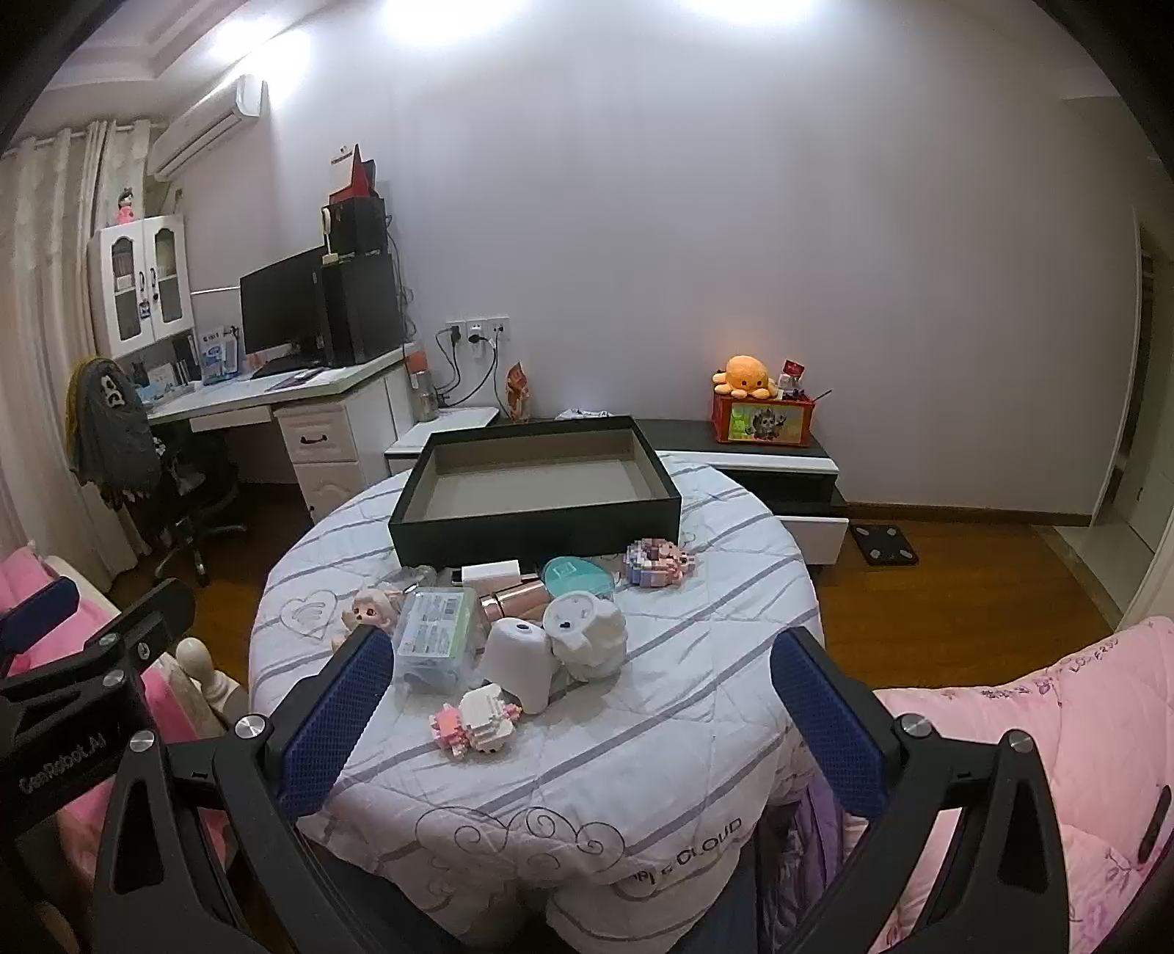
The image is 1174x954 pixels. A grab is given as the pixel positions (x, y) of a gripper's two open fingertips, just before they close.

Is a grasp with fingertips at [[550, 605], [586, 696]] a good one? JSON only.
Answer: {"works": true}

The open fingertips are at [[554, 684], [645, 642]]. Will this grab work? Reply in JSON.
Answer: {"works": true}

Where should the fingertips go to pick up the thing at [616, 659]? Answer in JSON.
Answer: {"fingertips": [[534, 614], [580, 696]]}

